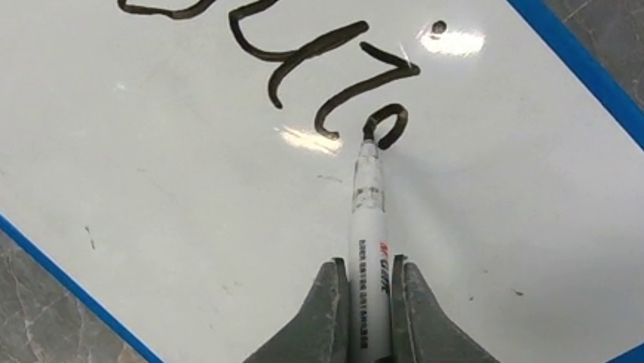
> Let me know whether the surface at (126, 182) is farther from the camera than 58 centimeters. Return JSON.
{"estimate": false}
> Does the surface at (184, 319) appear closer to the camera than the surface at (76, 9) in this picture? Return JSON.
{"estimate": false}
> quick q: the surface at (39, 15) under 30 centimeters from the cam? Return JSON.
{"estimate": true}
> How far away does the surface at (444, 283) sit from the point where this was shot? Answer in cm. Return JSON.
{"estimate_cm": 20.2}
